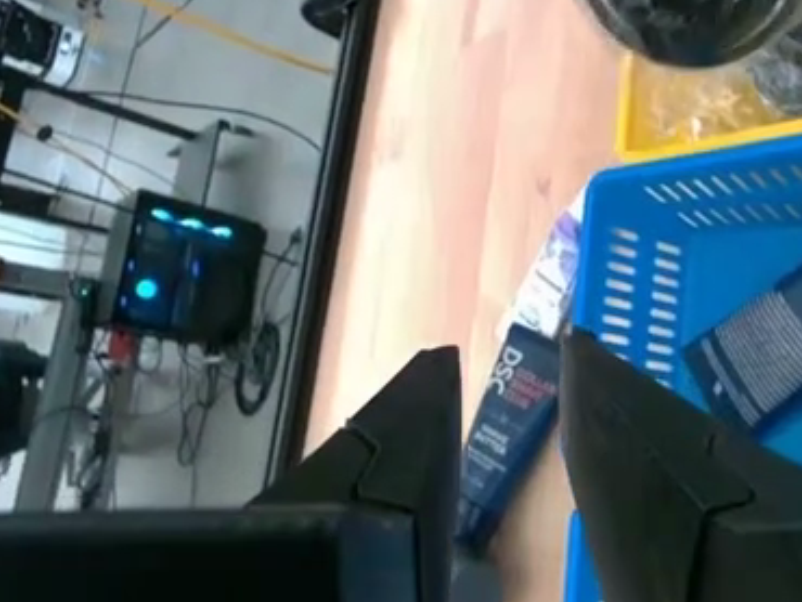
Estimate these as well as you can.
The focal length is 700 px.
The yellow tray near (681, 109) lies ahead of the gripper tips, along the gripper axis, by 19.3 cm.
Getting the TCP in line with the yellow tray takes 8.9 cm right and 0.7 cm up.
